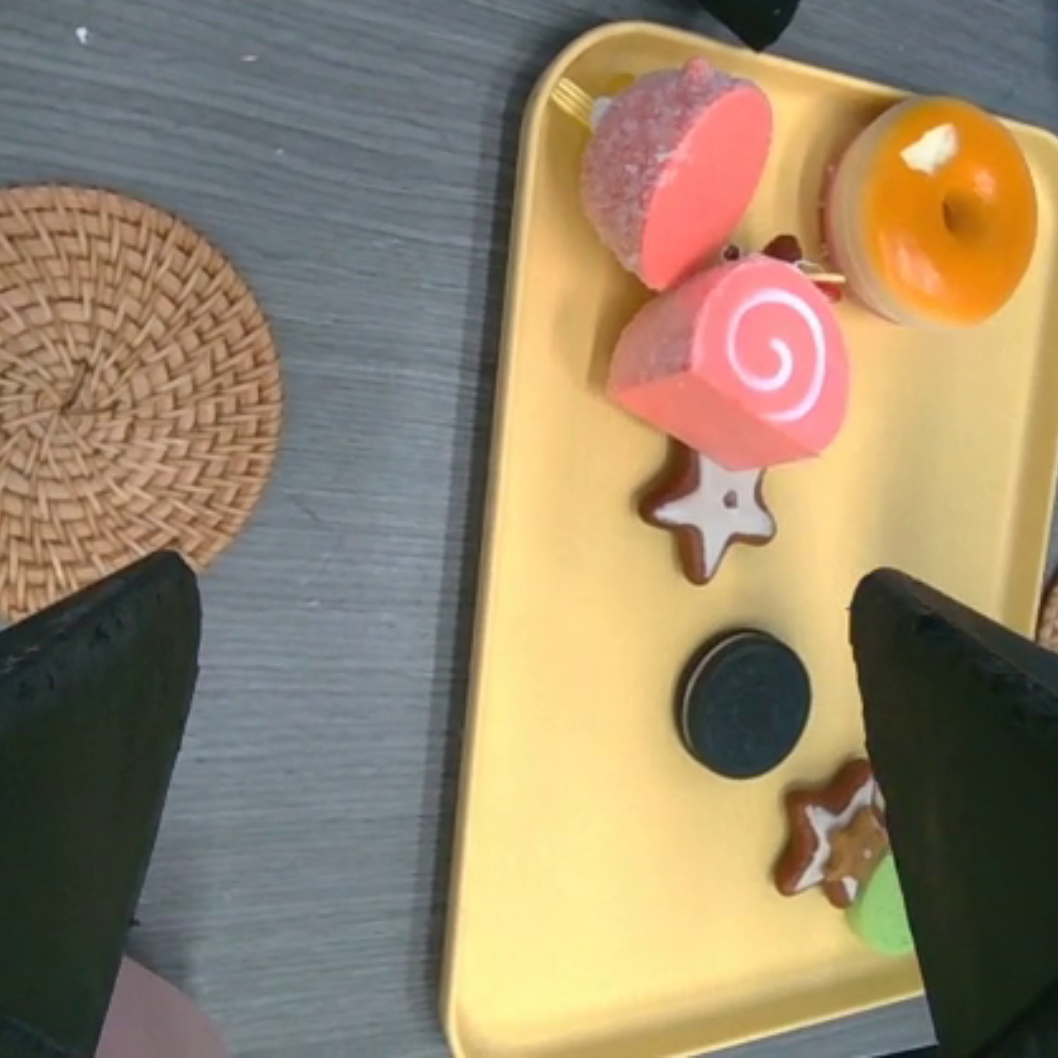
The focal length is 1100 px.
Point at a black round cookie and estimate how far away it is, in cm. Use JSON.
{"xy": [747, 707], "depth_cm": 33.7}
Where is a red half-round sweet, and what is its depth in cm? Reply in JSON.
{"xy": [682, 170], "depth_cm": 25.7}
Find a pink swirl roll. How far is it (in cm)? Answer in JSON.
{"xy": [737, 363], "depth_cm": 27.9}
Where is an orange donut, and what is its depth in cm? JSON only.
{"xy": [932, 211], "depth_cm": 31.4}
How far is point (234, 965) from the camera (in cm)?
28.6
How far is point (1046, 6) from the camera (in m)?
0.37
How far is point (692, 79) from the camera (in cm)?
26.0
